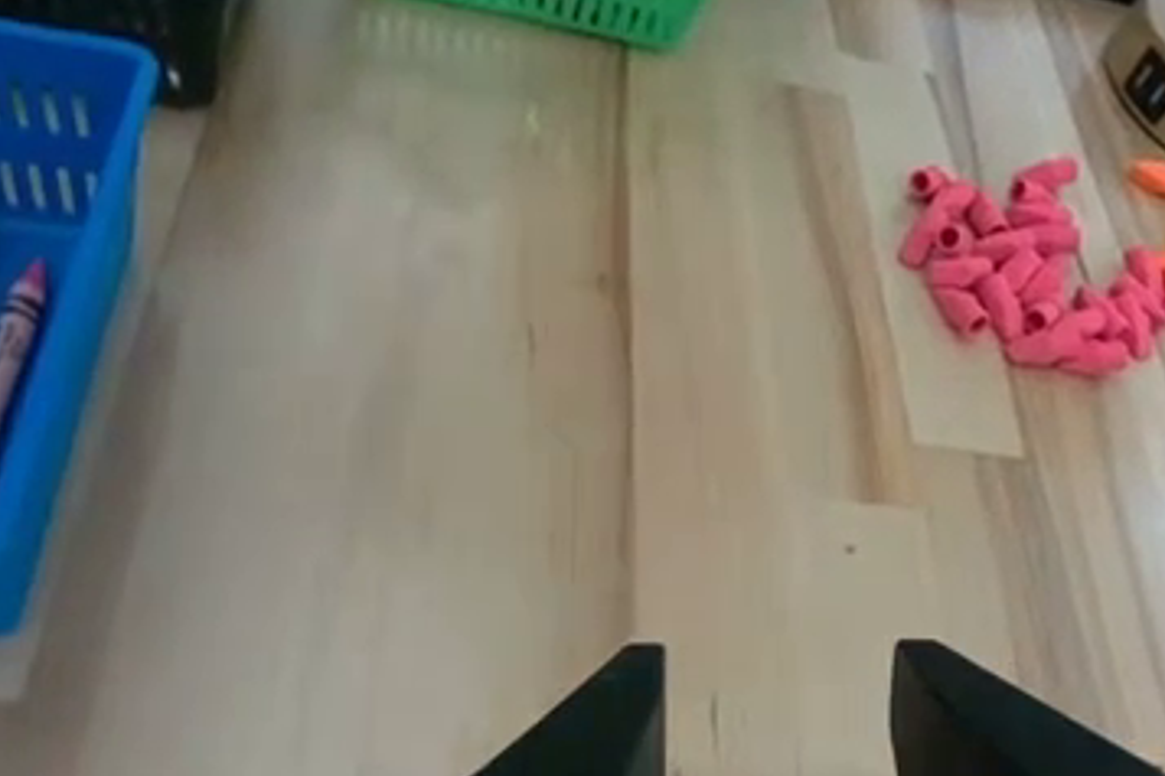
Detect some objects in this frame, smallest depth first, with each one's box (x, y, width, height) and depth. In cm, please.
- pink crayon: [930, 287, 62, 49], 37.3 cm
- pink crayon: [976, 274, 45, 68], 37.8 cm
- pink crayon: [924, 258, 71, 29], 38.2 cm

